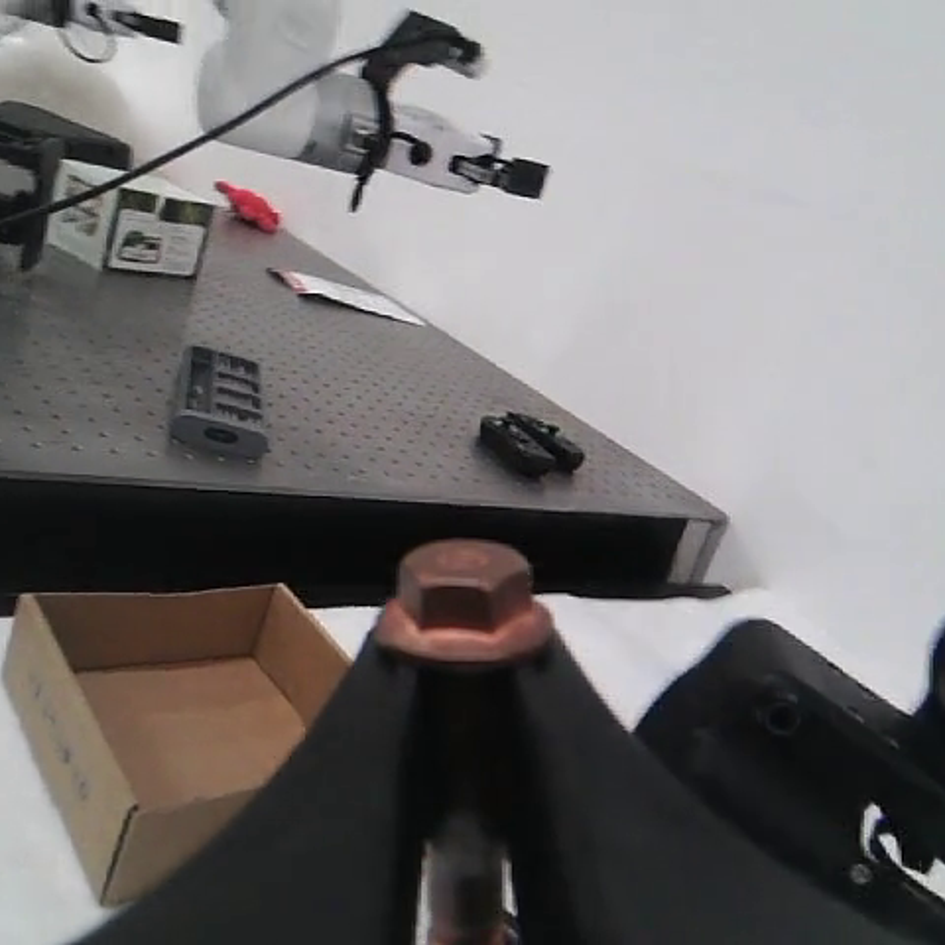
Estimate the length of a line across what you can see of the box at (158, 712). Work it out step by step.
Real span ≈ 15.8 cm
Edge pixels: (36, 767), (329, 636)
Apparent span = √((329 - 36)² + (767 - 636)²) = 321 px
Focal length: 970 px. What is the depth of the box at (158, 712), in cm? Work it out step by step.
Depth = focal length · real span / apparent span = 970 · 15.8 / 321 = 47.7 cm
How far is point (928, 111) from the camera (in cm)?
88.0
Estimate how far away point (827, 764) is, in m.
0.28
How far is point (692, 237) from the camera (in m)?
1.07
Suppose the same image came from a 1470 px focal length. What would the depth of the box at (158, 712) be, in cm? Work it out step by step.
Depth = focal length · real span / apparent span = 1470 · 15.8 / 321 = 72.4 cm
